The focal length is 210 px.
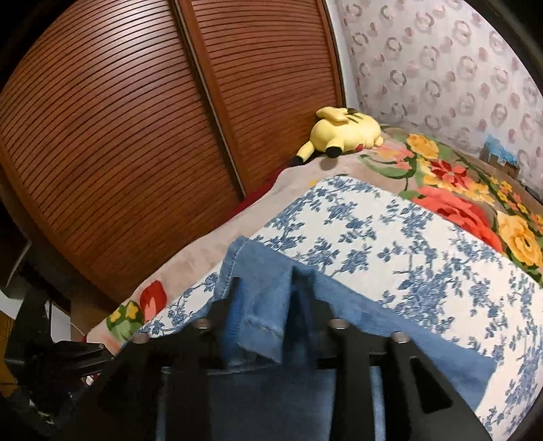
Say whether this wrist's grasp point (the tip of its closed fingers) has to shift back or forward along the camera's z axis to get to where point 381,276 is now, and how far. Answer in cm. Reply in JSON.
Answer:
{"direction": "forward", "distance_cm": 7.7}

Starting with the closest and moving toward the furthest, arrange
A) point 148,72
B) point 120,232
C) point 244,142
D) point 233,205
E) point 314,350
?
point 314,350 → point 148,72 → point 120,232 → point 244,142 → point 233,205

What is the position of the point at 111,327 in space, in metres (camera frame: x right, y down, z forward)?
(-0.541, 0.327, 0.516)

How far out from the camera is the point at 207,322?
0.076m

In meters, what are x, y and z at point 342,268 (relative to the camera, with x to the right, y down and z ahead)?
(0.084, 0.041, 0.226)

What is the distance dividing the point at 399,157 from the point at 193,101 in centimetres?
87.9

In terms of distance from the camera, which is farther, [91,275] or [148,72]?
[91,275]

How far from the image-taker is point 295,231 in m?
0.281

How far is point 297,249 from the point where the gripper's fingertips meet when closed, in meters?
0.136

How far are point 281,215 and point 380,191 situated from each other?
0.534 ft

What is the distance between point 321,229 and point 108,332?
2.463 feet

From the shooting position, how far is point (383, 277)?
20.5 centimetres

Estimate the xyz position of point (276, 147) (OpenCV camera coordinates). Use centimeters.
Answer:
(2.7, -33.0, 77.2)

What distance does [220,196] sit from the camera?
0.747m

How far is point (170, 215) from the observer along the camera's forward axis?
64.9 cm

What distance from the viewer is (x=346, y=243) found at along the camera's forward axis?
248 millimetres

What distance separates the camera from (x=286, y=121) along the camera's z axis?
745 mm

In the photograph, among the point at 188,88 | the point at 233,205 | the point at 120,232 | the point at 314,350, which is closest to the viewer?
the point at 314,350

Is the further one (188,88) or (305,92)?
(305,92)

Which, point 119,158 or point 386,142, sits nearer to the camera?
point 119,158

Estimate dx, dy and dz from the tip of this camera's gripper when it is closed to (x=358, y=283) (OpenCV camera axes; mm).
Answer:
(96, 19, 80)

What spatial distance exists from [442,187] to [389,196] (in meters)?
0.653

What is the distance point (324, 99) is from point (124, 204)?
0.934 metres

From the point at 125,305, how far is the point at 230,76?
2.765 ft

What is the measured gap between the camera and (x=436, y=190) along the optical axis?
630 mm

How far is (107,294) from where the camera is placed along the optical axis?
0.588 m

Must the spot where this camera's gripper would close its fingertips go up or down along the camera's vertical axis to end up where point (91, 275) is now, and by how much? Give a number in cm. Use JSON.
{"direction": "down", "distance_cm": 11.1}
